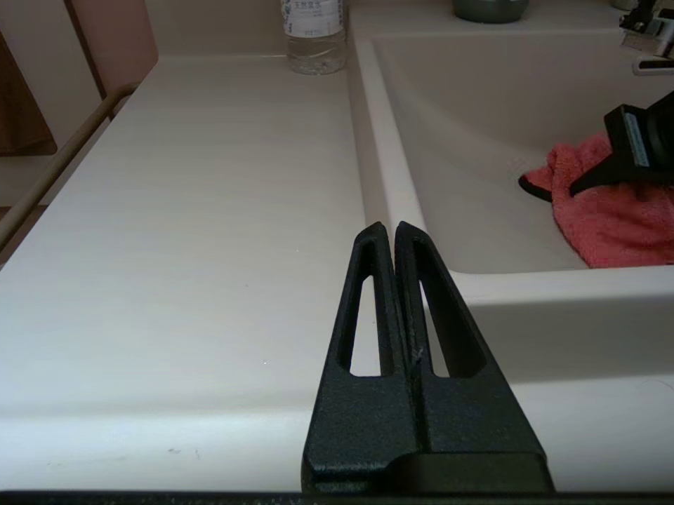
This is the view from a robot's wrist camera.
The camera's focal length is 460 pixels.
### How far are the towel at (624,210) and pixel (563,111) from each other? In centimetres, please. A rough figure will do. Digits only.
17

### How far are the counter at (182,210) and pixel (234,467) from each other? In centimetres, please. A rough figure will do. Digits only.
19

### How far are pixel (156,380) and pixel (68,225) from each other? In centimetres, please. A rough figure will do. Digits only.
16

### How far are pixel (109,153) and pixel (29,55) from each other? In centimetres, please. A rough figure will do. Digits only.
28

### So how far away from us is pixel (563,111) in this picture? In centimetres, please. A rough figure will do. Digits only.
45

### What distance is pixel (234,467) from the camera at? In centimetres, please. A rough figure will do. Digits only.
19

